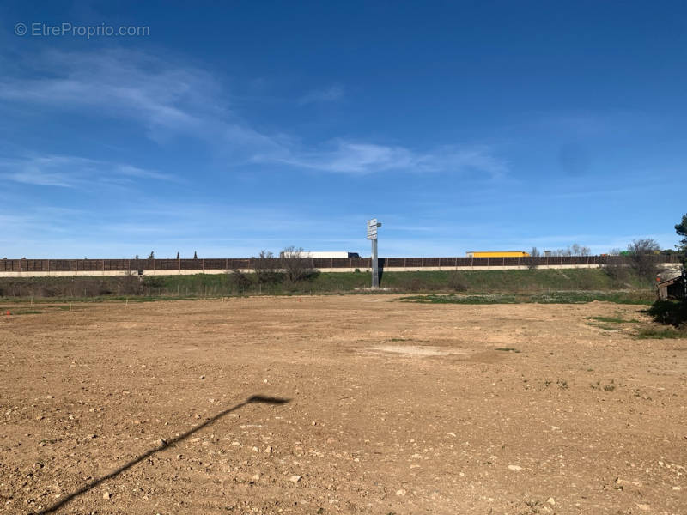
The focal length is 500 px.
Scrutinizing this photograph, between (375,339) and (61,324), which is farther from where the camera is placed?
(61,324)

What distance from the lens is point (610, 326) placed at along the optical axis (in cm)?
2384

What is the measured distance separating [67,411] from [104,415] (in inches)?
32.8

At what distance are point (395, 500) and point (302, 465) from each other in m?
1.55

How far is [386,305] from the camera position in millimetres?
41312

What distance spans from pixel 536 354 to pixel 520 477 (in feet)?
35.2

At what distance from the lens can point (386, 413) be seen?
9.34 m

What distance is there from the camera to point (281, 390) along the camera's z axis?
11109mm

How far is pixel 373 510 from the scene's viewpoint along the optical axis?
550cm

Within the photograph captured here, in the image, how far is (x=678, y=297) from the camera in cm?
2931

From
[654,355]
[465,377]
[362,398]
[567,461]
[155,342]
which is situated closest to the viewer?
[567,461]

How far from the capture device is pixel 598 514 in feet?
17.7

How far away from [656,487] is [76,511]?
21.8 ft

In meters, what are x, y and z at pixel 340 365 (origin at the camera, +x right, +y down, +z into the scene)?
(-0.09, 3.10, 14.38)

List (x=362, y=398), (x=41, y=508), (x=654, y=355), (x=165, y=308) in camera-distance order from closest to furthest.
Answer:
1. (x=41, y=508)
2. (x=362, y=398)
3. (x=654, y=355)
4. (x=165, y=308)

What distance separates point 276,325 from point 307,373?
43.0 ft

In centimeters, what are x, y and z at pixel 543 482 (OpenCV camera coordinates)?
(247, 279, 620)

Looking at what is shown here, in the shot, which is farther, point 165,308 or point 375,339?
point 165,308

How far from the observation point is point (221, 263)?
79.9 meters

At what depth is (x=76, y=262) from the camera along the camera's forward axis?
241 ft

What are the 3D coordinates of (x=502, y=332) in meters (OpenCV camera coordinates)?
(7.12, 3.36, 22.38)

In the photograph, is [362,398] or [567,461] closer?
[567,461]

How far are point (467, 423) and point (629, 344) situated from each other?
42.2 feet
